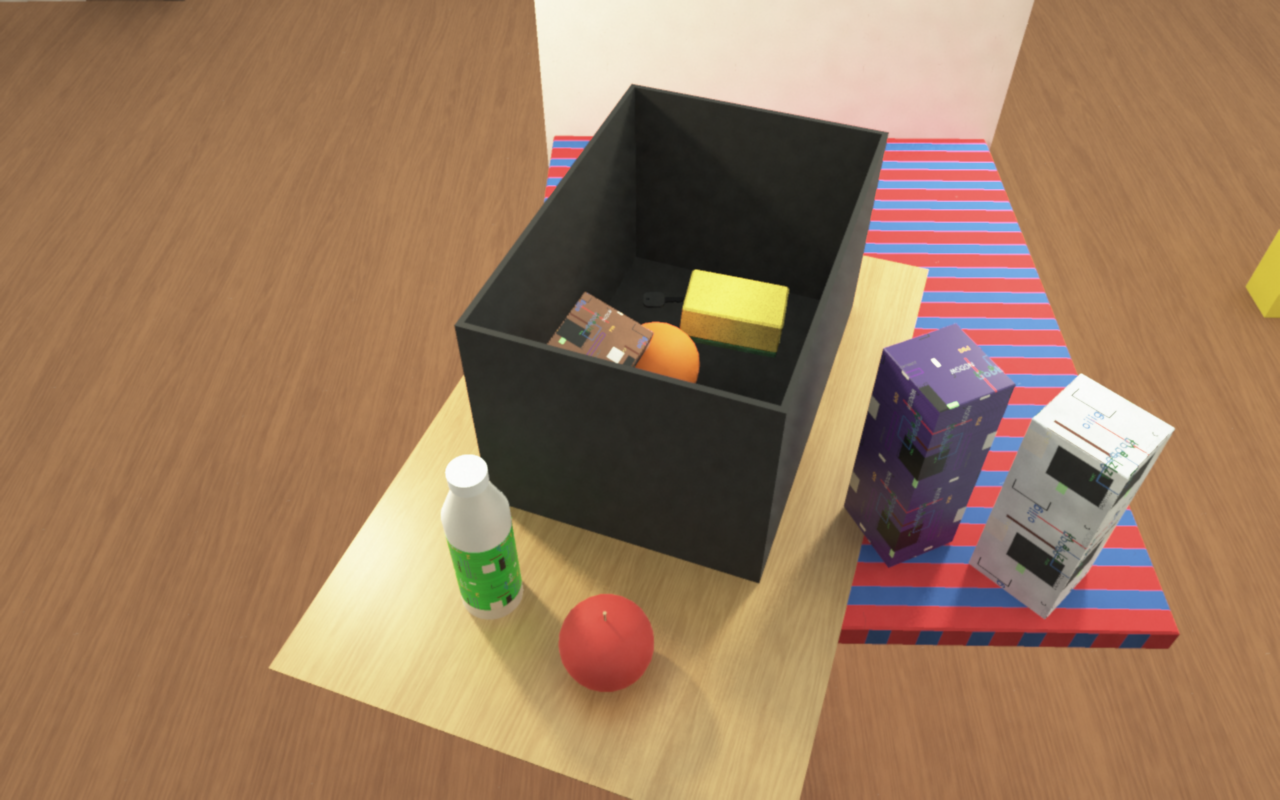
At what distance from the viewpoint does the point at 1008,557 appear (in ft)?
2.668

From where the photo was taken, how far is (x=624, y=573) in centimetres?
85.0

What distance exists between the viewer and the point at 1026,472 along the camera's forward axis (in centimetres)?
74.8

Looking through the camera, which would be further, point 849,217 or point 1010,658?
point 1010,658

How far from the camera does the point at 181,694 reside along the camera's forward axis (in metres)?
1.561

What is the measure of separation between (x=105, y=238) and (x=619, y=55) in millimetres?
1691

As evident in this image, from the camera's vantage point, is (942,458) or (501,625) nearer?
(942,458)

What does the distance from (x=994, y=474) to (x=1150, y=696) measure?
88.4cm

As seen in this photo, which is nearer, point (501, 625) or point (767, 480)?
point (767, 480)

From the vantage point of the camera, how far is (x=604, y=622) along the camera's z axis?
0.740 metres

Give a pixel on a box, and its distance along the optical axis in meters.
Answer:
[924,441], 0.734 meters

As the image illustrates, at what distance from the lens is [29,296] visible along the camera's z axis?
2.215 m

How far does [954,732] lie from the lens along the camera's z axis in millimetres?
1513

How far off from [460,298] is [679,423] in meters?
1.557

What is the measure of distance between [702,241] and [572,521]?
37.7 cm

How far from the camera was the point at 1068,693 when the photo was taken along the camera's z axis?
1.556 metres

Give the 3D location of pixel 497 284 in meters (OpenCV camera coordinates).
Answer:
(-0.115, -0.093, 0.786)

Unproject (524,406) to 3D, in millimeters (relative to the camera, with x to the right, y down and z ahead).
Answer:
(-93, 5, 784)

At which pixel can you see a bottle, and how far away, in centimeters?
(481,540), 73.6 centimeters
